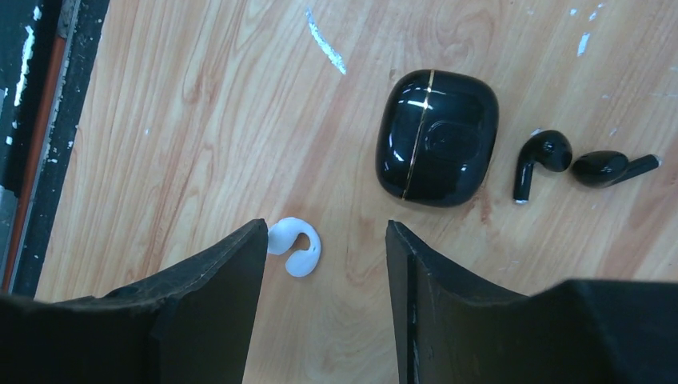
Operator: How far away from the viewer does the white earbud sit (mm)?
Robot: 162 mm
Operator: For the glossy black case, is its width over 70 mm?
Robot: no
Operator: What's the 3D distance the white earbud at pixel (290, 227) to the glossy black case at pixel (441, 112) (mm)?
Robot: 84 mm
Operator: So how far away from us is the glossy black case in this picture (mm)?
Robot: 128 mm
